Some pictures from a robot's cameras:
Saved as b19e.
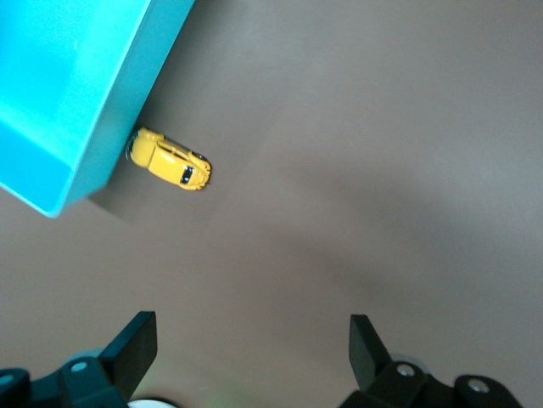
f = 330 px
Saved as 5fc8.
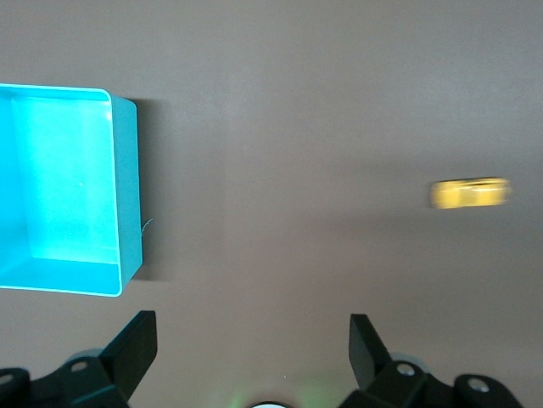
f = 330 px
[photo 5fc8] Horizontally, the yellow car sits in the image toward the right.
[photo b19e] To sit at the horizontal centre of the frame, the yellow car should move right.
